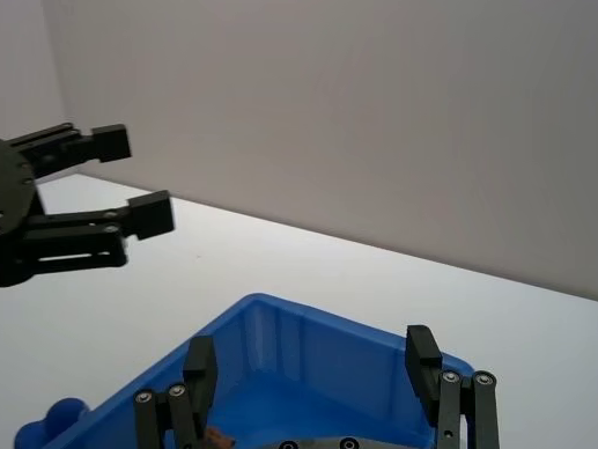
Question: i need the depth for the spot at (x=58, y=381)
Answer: 39.2 cm

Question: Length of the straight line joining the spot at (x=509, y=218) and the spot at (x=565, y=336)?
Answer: 13.7 cm

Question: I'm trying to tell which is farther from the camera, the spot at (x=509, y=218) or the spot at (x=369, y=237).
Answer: the spot at (x=369, y=237)

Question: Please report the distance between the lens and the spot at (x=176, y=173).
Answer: 75.0 cm

